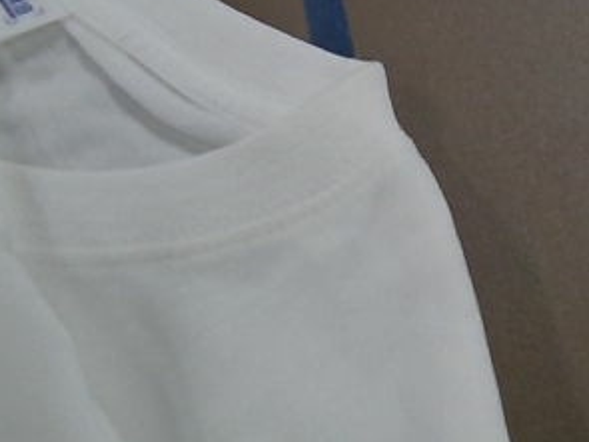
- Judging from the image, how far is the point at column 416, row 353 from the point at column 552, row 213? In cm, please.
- It's about 4.7 centimeters.
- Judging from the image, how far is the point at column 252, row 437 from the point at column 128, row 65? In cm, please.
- It's about 9.6 centimeters.
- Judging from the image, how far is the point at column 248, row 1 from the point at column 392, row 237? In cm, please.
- It's about 8.2 centimeters.
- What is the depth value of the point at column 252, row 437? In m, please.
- Looks like 0.188 meters.
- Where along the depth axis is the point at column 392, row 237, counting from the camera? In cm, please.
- Its depth is about 19.5 centimeters.
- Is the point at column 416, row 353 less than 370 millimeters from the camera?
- Yes.
